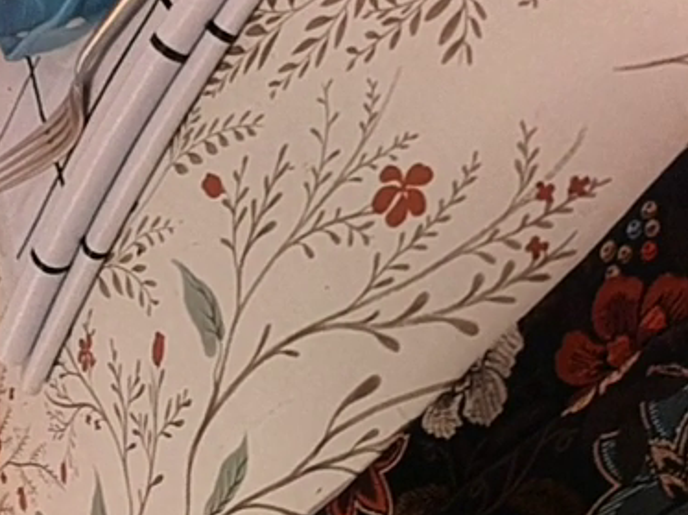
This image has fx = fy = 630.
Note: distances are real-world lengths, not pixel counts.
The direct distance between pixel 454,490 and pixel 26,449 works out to 8.3 in.
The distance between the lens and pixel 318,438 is 5.4 in.
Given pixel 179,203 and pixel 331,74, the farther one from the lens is pixel 179,203.
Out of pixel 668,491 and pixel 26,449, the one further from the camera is pixel 26,449.
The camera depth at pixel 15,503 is 9.8 in.
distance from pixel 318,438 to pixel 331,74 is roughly 3.3 in
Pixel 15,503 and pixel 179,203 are 7.0 in apart.
